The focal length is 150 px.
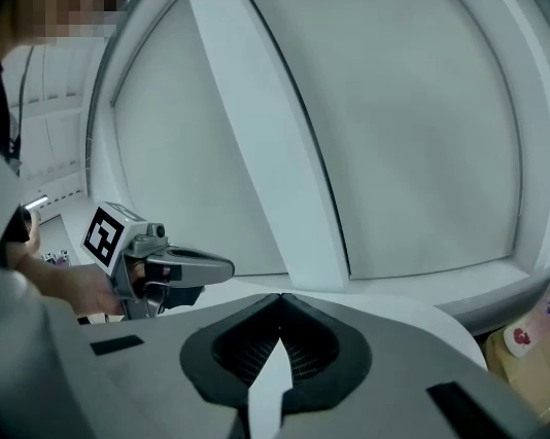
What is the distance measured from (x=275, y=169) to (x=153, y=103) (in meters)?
1.15

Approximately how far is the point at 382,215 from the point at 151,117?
4.966 feet

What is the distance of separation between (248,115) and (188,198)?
734mm

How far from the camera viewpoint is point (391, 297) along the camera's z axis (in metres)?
0.43

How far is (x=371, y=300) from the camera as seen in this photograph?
450 mm

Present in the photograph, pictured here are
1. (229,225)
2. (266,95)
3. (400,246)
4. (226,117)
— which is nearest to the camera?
(266,95)

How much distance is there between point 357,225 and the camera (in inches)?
20.43

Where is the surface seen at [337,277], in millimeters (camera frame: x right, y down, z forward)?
(225, 210, 519)

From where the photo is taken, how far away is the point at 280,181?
47.1 centimetres

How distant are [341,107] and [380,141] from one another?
0.16m

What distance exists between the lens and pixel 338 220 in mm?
501

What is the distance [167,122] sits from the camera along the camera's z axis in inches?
31.43

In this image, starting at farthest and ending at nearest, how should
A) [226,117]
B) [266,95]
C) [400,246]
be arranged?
[226,117] > [400,246] > [266,95]

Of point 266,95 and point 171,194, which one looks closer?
point 266,95

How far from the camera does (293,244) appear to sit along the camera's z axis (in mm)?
543

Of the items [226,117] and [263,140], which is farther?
[226,117]

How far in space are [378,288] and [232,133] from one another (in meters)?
0.90

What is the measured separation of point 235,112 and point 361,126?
40.0 centimetres

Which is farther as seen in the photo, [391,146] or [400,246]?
[400,246]

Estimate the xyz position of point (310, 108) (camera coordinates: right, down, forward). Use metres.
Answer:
(0.113, -0.362, 0.435)

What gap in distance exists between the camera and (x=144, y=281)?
0.17 metres

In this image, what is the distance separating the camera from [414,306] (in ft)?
1.18

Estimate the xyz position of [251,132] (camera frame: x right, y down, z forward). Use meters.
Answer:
(-0.073, -0.272, 0.445)
